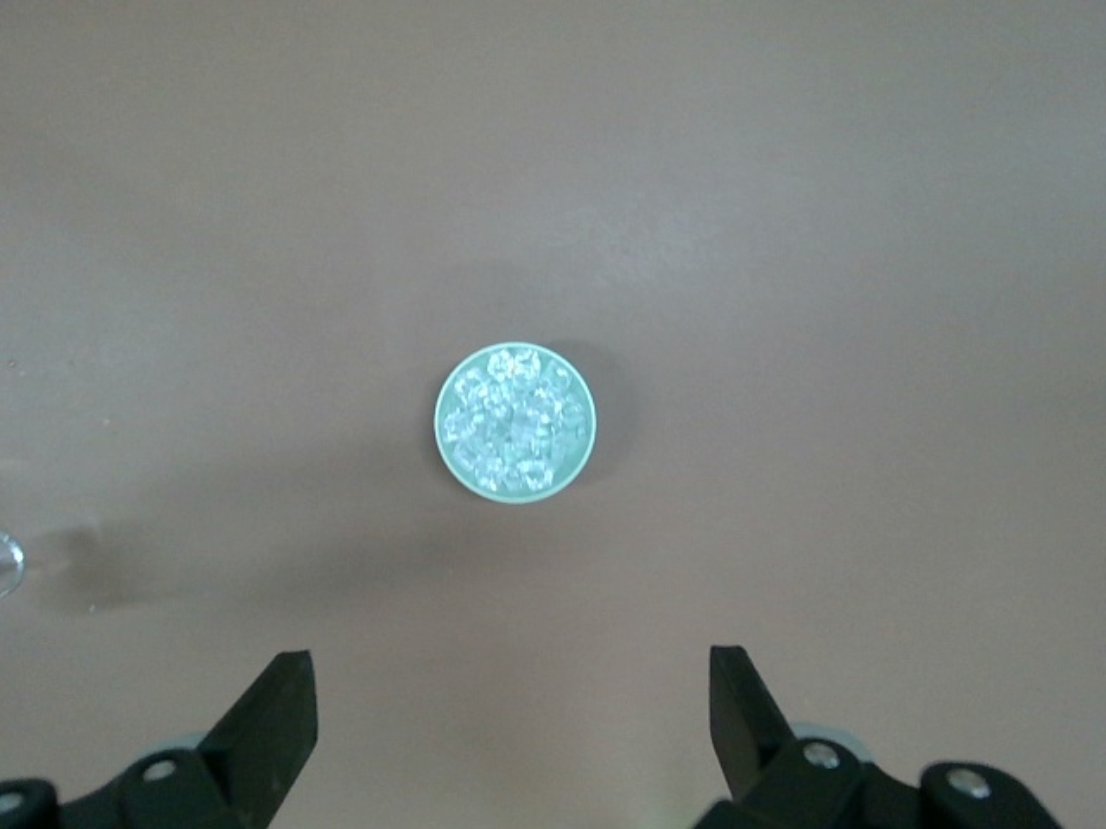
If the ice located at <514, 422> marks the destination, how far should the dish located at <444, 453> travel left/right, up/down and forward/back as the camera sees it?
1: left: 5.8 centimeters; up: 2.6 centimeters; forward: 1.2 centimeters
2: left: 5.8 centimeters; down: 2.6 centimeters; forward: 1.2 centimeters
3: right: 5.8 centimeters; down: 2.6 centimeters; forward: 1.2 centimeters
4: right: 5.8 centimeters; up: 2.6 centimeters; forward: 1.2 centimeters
4: right: 5.8 centimeters; up: 2.6 centimeters; forward: 1.2 centimeters
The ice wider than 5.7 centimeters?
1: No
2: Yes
2: Yes
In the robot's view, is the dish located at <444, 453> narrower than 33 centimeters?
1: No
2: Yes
2: Yes
